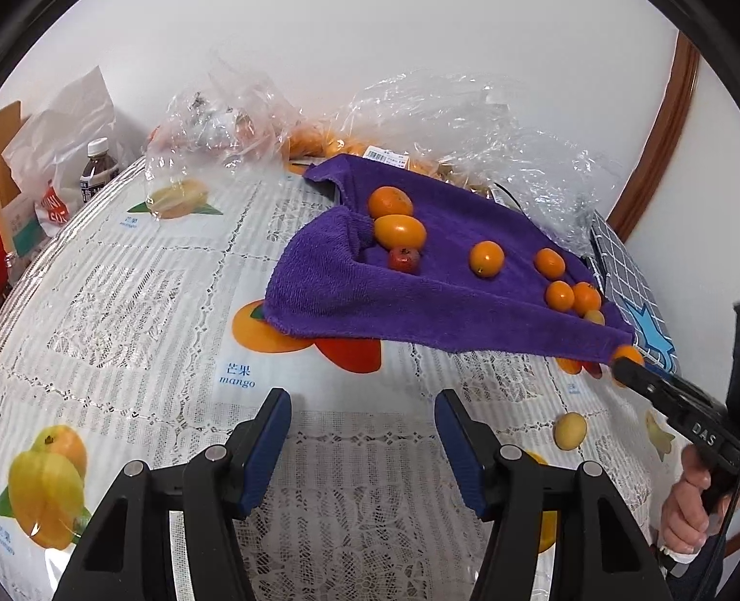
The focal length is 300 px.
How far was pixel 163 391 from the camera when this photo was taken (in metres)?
0.106

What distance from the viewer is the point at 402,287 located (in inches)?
6.29

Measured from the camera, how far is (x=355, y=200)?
0.260 meters

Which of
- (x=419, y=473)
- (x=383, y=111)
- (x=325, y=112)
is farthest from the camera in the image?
(x=325, y=112)

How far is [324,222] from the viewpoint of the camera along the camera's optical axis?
0.581 feet

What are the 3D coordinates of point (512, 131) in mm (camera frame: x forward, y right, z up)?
(371, 223, 268)

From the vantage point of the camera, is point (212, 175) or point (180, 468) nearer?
point (180, 468)

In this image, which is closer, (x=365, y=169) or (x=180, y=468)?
(x=180, y=468)

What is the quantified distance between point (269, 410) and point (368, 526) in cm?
6.2

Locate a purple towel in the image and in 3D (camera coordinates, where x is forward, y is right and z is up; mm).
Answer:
(415, 282), at (161, 25, 10)

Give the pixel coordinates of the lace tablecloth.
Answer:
[174, 293]

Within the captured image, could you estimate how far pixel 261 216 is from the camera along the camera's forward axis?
0.753 ft

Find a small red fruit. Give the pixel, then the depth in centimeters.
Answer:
[404, 259], 20.4 centimeters

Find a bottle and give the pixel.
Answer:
(97, 169)

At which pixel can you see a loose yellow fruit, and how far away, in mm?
[569,430], 145 mm

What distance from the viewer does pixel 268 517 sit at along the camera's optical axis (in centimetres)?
8.6

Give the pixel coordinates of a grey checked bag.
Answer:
(629, 293)

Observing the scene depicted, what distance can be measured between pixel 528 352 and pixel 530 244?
217 mm

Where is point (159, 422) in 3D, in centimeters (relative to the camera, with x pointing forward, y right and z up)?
(9.6, -9.1, -5.1)

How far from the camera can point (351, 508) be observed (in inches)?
3.89

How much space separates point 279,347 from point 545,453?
0.173m

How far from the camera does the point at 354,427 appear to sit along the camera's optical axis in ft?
0.420

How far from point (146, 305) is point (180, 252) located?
51 millimetres
